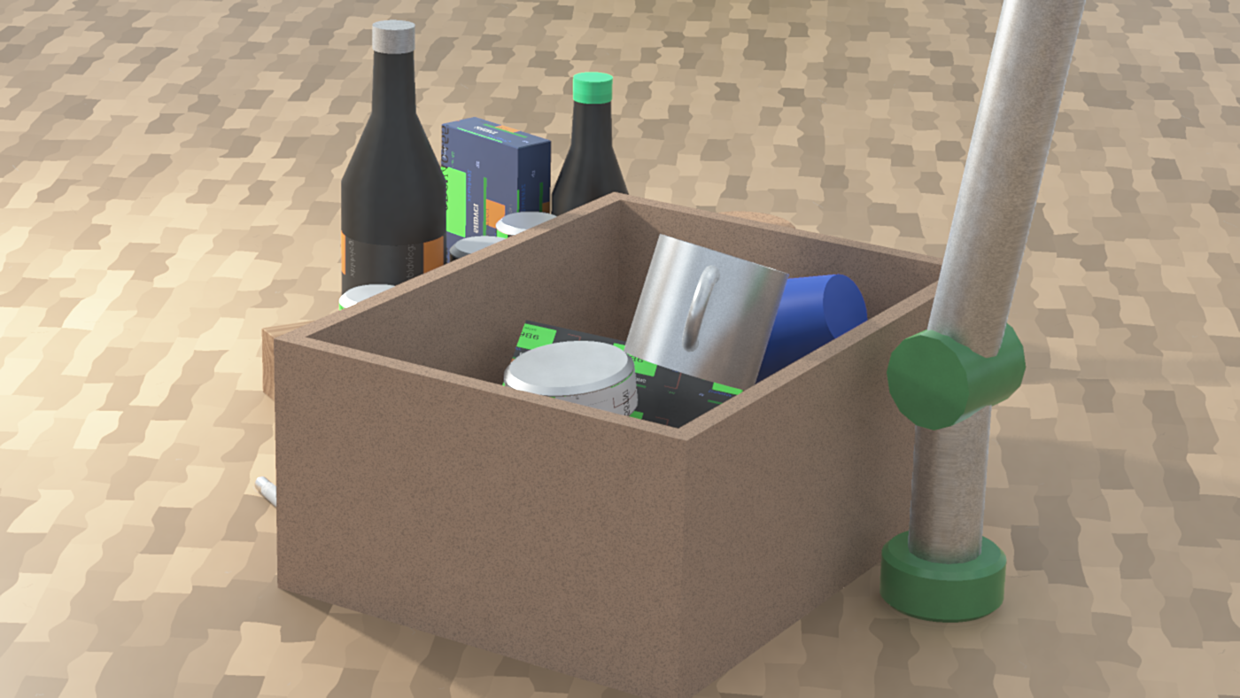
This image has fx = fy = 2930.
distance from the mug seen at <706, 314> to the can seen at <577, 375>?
0.09 m
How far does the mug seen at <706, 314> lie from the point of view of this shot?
1.88 m
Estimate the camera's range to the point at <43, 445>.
2.11 m
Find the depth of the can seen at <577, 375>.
1.89 m
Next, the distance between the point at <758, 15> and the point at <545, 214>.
1.29 m
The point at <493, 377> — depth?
2.04 m
